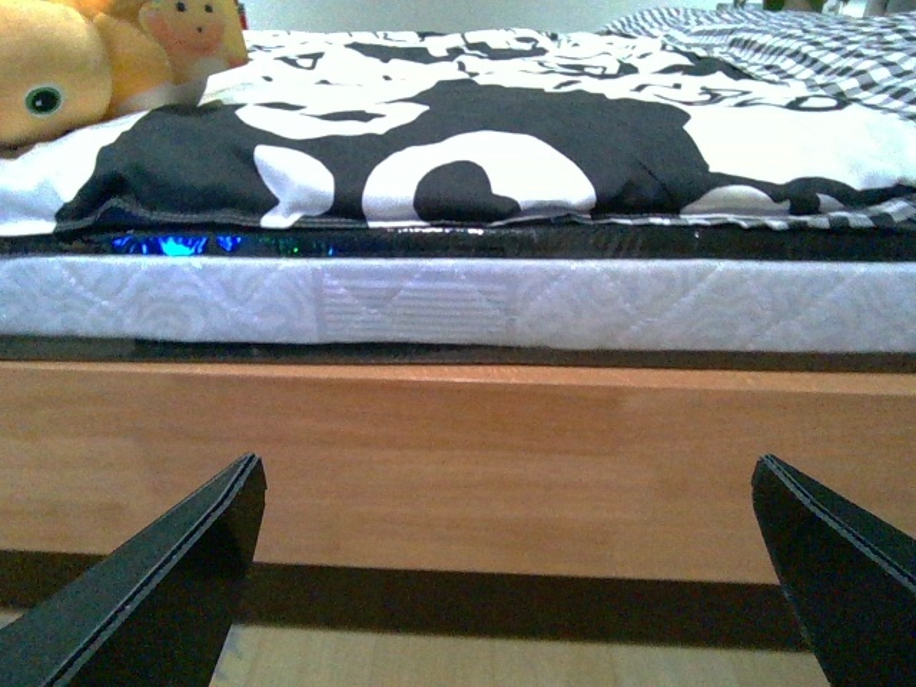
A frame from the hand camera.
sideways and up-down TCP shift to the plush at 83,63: left: 225 millimetres; up: 49 millimetres
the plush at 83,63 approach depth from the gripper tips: 288 millimetres
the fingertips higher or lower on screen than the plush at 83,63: lower
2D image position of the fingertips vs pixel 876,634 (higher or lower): higher
